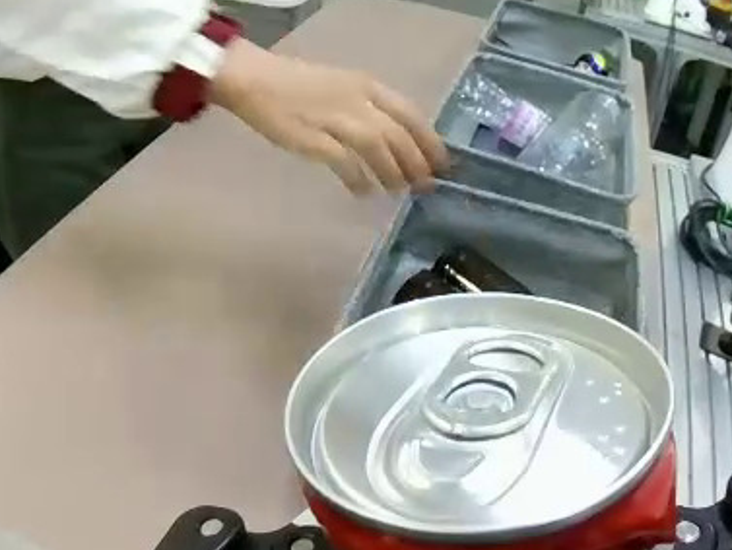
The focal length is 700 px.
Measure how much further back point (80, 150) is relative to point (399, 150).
35.7 centimeters

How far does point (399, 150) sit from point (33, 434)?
34.3 centimeters

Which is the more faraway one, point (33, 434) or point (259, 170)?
point (259, 170)

